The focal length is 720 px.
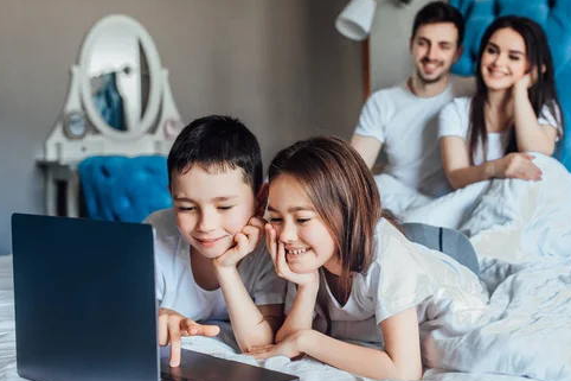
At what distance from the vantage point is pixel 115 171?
10.0 feet

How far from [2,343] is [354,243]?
23.6 inches

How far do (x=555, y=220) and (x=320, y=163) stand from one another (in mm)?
1006

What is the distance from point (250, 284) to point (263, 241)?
84mm

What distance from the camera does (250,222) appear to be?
122cm

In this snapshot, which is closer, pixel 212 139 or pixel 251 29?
pixel 212 139

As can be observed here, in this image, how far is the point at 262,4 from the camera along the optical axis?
4.24m

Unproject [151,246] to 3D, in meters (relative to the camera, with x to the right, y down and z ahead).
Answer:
(-0.15, 0.06, 0.79)

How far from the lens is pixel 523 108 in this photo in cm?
206

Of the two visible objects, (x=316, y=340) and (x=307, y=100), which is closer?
(x=316, y=340)

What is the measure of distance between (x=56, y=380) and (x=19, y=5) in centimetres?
286

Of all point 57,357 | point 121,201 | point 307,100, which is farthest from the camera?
point 307,100

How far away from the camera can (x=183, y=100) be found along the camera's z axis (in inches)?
156

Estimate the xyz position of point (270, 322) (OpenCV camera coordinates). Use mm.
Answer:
(-26, 235, 1287)

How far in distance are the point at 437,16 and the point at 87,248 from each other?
5.80ft

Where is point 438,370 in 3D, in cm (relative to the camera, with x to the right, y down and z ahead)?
(23, 27, 109)

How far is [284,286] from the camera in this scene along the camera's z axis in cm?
134

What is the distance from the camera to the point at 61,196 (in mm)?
3618

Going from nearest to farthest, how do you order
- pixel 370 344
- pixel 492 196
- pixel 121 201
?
pixel 370 344 → pixel 492 196 → pixel 121 201

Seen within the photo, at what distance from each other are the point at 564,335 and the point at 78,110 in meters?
2.94

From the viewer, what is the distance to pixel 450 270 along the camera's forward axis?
138 cm

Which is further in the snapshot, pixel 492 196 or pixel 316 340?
pixel 492 196

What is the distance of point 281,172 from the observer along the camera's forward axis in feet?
3.72
